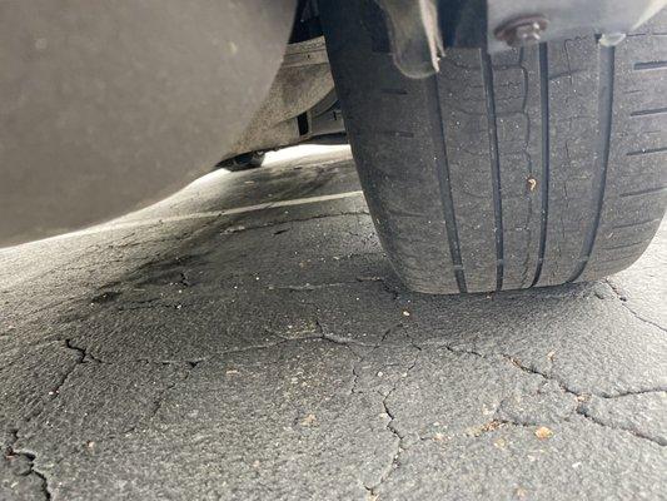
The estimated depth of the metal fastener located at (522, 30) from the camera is 31.3 cm.
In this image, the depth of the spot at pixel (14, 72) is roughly 28.8 cm.
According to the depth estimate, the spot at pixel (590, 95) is 42.4 cm from the camera.
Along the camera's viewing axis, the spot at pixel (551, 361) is 46.2 cm out.
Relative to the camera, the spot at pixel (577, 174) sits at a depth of 44.5 cm.
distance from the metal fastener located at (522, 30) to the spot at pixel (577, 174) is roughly 15.2 cm
